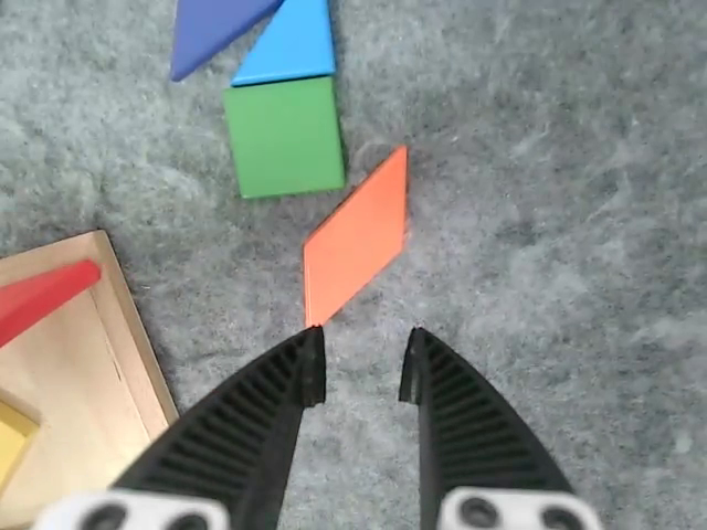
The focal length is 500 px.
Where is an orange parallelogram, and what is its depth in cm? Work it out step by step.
Position in the image: (357, 235)
Endpoints: (333, 214), (384, 265)
Apparent size = sqrt((384 - 333)^2 + (265 - 214)^2) = 72 px
Real size: about 2.6 cm
Depth = focal length * real size / apparent size = 500 * 2.6 / 72 = 18.1 cm
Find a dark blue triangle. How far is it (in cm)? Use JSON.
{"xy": [211, 28], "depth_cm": 15.9}
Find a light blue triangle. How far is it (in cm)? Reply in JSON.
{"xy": [292, 45], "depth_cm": 15.9}
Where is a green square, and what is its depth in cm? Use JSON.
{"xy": [285, 137], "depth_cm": 16.5}
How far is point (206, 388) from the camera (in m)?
0.198
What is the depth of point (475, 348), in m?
0.189
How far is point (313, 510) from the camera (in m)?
0.211
